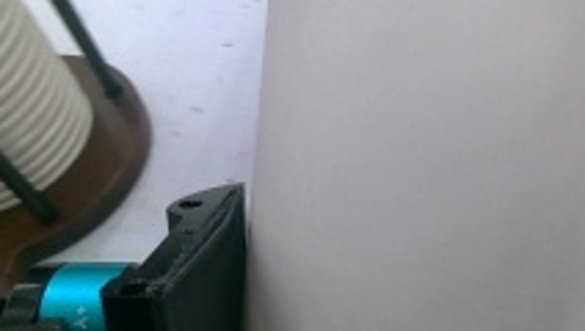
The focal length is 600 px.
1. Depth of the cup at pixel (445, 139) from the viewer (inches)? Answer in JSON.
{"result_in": 2.6}
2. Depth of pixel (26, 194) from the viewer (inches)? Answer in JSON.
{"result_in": 8.8}
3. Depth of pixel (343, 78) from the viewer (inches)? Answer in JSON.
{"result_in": 2.9}
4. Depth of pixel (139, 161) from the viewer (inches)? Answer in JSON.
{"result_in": 10.1}
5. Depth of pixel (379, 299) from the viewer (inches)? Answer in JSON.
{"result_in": 2.8}
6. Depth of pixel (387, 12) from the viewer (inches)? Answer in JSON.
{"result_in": 2.8}
